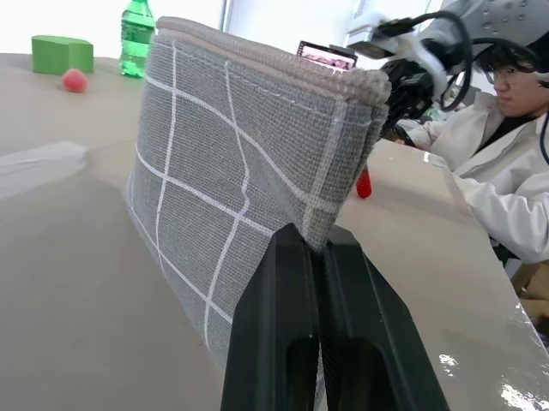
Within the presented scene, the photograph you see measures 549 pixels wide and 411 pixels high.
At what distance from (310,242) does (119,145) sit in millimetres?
325

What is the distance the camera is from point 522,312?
24.9 centimetres

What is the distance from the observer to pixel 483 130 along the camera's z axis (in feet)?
3.302

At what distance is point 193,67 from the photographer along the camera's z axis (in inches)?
5.39

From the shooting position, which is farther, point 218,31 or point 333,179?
point 218,31

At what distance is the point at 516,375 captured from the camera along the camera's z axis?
193 mm

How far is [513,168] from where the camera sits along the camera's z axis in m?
0.782

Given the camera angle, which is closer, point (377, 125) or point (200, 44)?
point (377, 125)

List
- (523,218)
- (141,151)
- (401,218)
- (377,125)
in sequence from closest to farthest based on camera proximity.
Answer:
(377,125) → (141,151) → (401,218) → (523,218)

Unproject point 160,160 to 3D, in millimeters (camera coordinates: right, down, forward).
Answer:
(-57, -22, 167)

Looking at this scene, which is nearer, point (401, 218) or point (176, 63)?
point (176, 63)

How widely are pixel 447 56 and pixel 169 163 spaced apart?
0.945 feet

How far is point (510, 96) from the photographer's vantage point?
0.892m

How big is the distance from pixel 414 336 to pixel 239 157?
0.263 ft

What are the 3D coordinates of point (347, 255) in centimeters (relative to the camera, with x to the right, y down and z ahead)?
(1.6, 1.1, 7.4)

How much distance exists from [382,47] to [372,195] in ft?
0.527

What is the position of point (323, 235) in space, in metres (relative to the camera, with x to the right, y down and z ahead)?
(0.011, 0.007, 0.081)

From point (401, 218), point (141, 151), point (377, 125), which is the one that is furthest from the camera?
point (401, 218)

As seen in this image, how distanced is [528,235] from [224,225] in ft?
2.416

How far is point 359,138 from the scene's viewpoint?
0.074 metres

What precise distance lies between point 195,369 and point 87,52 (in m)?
0.666

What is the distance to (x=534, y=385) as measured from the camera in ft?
0.619

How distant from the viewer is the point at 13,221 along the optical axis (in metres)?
0.211
